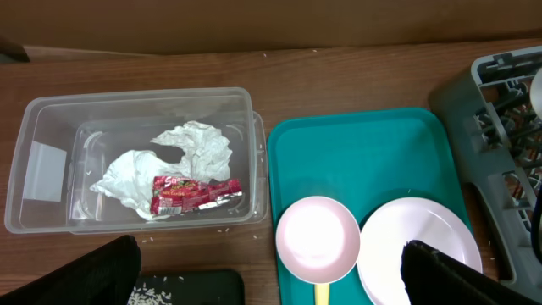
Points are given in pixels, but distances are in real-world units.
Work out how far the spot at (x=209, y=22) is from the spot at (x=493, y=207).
The distance of the spot at (x=209, y=22) from the spot at (x=493, y=207) is about 20.7 inches.
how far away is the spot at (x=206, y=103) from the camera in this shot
The distance between the lens and the spot at (x=206, y=103) is 16.3 inches.
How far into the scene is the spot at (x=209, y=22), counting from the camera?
Along the camera's viewing axis, the spot at (x=209, y=22) is 17.7 inches out.
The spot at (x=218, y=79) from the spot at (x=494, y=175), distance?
The estimated distance from the spot at (x=494, y=175) to the spot at (x=218, y=79) is 18.5 inches.
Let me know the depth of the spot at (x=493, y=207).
The camera sees the spot at (x=493, y=207) at a depth of 16.0 inches.
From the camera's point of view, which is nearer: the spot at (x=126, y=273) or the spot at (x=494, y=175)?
The nearer to the camera, of the spot at (x=126, y=273) and the spot at (x=494, y=175), is the spot at (x=126, y=273).
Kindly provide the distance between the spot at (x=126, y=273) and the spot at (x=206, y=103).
Between the spot at (x=126, y=273) and the spot at (x=206, y=103), the distance is 13.8 inches.
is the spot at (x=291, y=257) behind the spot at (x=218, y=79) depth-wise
No
